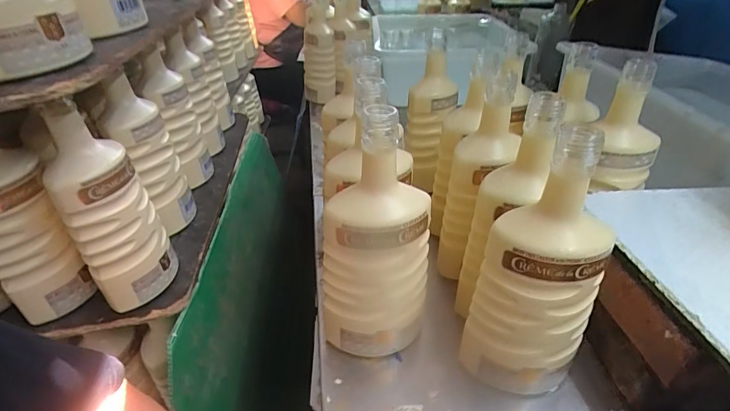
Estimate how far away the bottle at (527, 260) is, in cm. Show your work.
Edges: (589, 125), (502, 390)
True size ~ 24.0 cm
Apparent size = sqrt((589 - 502)**2 + (390 - 125)**2) = 279 px
Focal length ~ 410 px
Distance = focal length * true size / apparent size = 410 * 24.0 / 279 = 35.3 cm
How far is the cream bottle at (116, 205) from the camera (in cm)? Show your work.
Edges: (51, 101), (152, 299)
True size ~ 23.1 cm
Apparent size = sqrt((152 - 51)**2 + (299 - 101)**2) = 222 px
Distance = focal length * true size / apparent size = 410 * 23.1 / 222 = 42.7 cm
